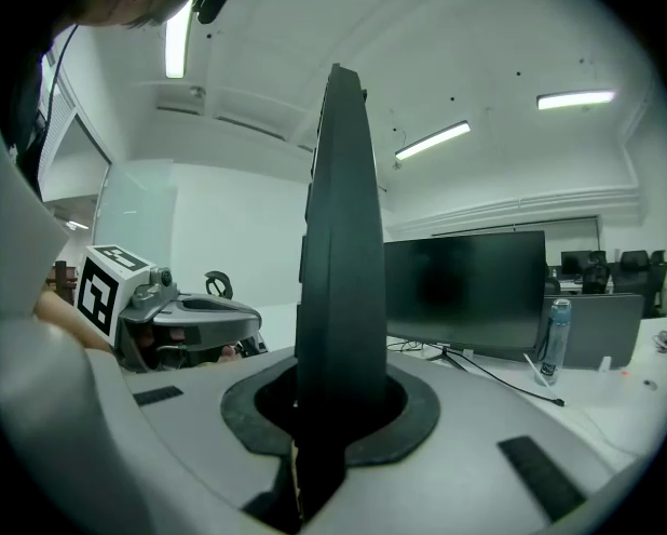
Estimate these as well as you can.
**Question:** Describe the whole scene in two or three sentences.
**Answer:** A wide-angle view shows a bright office with white walls and ceiling lights. A long dark object stands upright in the middle, rising from a dark fitting on a grey surface. A handheld gripper device with a black-and-white marker is on the left, and a dark monitor and a blue bottle are on a white desk to the right.

**Question:** What distance separates the point at (x=411, y=182) from the camera? Give it in millimetres. Format: JSON
**Answer:** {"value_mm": 3405}

**Question:** please estimate depth for the point located at (x=335, y=259)
Give it in millimetres. Format: JSON
**Answer:** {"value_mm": 71}

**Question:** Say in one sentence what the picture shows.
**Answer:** The picture shows a fisheye view from a gripper in a white office, with a tall dark object upright in front of the camera and a desk with a monitor and bottle behind it.

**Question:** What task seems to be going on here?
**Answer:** Handling a long dark object with grippers

